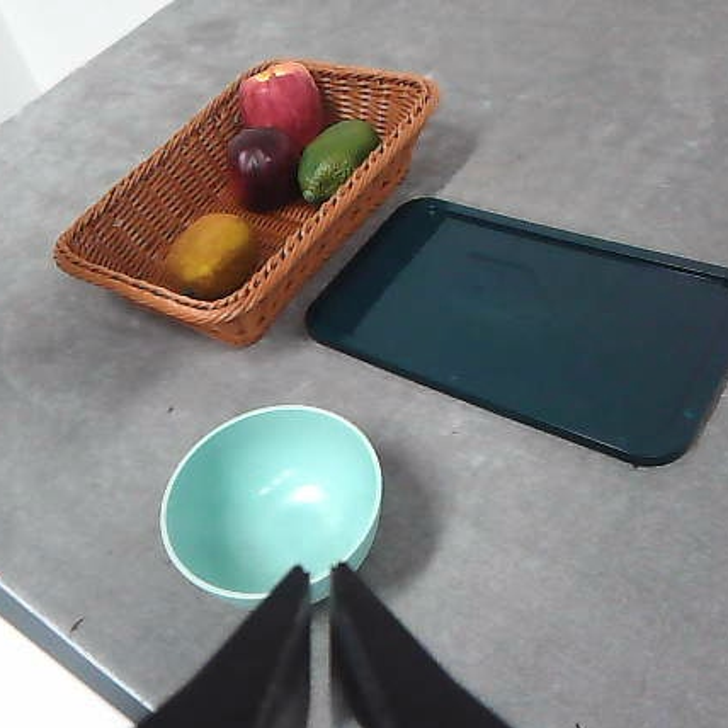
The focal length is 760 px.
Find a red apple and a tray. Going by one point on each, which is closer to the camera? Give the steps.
Red apple: at (278, 97), depth ~ 62.4 cm
Tray: at (596, 341), depth ~ 48.4 cm
Depths: 48.4 < 62.4
Closer to the camera: tray
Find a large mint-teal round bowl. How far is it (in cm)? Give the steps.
Position in the image: (278, 492)
Edges: (161, 516), (379, 494)
Size in pixels = sqrt((379 - 161)**2 + (516 - 494)**2) = 219 px
Physical size ~ 11.9 cm
Distance = focal length * physical size / size in pixels = 760 * 11.9 / 219 = 41.3 cm
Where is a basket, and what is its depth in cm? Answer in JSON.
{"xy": [116, 247], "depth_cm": 61.2}
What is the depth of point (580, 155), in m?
0.608
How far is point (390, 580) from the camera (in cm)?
41.6
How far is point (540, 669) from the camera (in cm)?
37.0
